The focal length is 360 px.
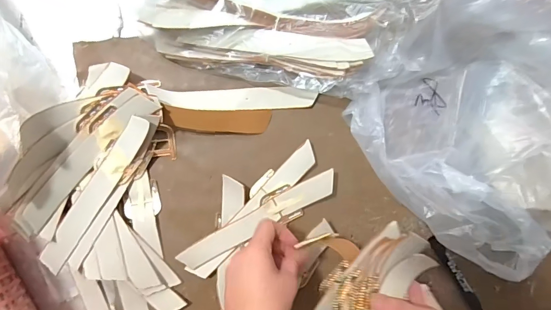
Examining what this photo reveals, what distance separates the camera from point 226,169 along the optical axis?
1.615 ft

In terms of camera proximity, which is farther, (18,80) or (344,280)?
(18,80)

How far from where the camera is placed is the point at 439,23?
0.445 m

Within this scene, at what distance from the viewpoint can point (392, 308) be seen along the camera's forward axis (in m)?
0.337

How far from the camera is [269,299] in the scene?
34.9cm

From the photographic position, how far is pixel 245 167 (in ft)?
1.628

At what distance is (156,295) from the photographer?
0.469m

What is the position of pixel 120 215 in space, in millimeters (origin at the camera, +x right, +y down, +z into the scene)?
(-204, 79, 467)

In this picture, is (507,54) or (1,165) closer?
(1,165)

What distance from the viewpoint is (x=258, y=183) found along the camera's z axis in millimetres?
486

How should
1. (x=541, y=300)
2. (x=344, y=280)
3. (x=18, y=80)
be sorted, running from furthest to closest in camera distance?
(x=541, y=300) > (x=18, y=80) > (x=344, y=280)

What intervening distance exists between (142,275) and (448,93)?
0.477 meters

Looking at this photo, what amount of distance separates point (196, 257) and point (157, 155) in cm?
14.7

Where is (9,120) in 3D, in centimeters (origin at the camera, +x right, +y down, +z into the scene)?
(-28.9, -3.8, 38.1)

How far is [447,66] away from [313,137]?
0.202 metres

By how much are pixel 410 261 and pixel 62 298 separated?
0.452 m

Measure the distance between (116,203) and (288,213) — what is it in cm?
22.6

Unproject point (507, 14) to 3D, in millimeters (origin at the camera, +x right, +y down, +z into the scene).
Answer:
(264, -160, 416)

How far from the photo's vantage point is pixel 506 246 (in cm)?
43.1

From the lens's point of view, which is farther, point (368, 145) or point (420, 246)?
point (368, 145)

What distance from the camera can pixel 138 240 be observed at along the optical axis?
474mm

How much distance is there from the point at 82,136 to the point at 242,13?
0.825 feet

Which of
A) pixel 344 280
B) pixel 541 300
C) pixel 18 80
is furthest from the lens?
pixel 541 300
